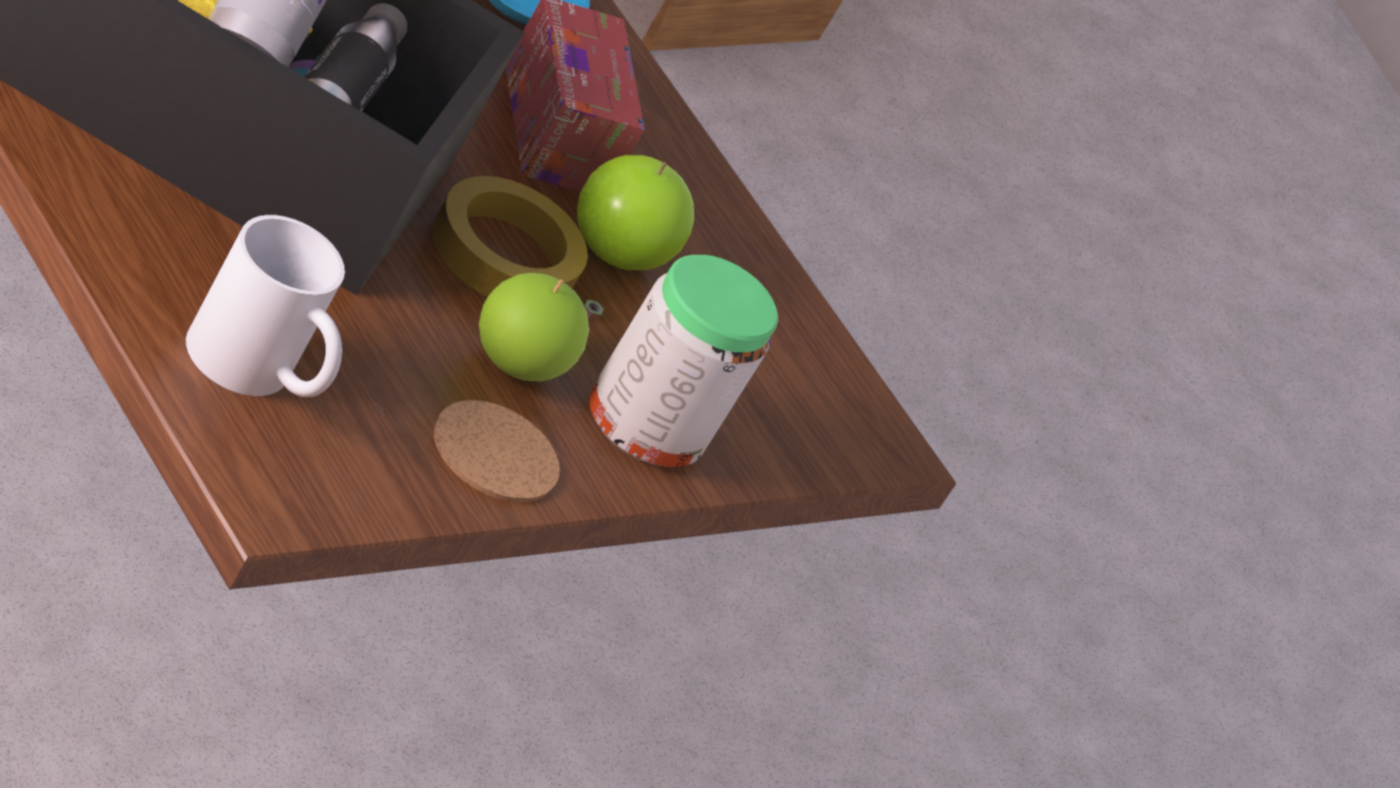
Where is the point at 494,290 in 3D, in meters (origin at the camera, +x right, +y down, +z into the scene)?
(-0.137, -0.069, 3.070)

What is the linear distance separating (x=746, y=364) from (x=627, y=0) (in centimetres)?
212.2

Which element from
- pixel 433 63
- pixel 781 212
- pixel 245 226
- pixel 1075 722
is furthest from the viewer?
pixel 781 212

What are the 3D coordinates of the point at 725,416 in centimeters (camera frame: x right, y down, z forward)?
(1.7, 1.5, 308.0)

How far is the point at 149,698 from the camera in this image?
3.968 metres

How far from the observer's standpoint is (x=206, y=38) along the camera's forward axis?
3.003 metres

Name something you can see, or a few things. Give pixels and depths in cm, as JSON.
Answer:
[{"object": "box", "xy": [572, 94], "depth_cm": 323.3}, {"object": "jar", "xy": [684, 361], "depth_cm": 302.3}]

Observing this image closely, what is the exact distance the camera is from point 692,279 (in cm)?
303.6

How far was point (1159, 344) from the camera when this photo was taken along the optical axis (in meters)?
5.093

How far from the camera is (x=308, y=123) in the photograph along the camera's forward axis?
9.889ft

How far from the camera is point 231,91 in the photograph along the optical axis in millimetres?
3019

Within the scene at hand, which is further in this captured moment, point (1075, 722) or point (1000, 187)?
point (1000, 187)

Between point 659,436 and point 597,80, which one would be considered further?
point 597,80

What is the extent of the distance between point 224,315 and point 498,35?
345 millimetres

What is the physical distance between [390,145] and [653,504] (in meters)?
0.296

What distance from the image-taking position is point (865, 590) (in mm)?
4532

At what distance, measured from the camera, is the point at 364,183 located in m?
3.025

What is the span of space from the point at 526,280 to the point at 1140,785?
1.611 metres
